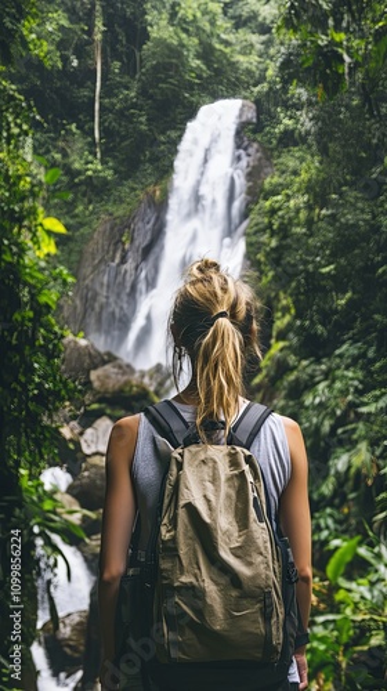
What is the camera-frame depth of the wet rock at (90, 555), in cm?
575.0
